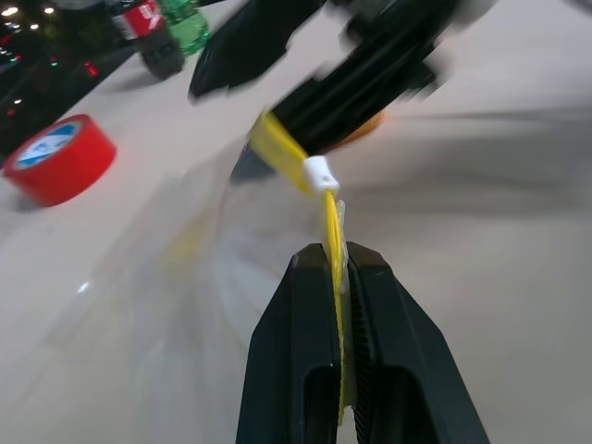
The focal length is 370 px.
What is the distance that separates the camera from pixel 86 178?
378mm

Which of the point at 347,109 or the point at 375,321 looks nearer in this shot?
the point at 375,321

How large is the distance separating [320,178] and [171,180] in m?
0.250

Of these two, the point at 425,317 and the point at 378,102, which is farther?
the point at 378,102

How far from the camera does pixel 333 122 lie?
0.489 ft

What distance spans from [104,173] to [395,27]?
35.5 cm

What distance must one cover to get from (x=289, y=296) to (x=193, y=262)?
0.586ft

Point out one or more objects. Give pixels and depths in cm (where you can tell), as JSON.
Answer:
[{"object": "small white slider", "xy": [321, 172], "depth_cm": 10.6}, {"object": "clear plastic bag", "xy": [177, 278]}, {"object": "bright yellow seal strip", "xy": [332, 242], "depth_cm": 8.4}]

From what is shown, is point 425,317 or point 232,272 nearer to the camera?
point 425,317

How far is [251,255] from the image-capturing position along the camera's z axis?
22.1 centimetres

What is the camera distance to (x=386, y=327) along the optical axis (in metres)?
0.064

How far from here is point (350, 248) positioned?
8.6cm

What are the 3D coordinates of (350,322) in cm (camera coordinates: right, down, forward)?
(1.1, 1.9, 7.4)

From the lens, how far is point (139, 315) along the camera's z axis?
22.3 cm

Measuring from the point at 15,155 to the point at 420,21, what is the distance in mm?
434

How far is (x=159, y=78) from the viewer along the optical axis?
0.523 metres

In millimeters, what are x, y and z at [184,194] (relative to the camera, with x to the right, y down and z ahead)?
(-91, -27, 297)

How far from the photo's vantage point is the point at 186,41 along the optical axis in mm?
535
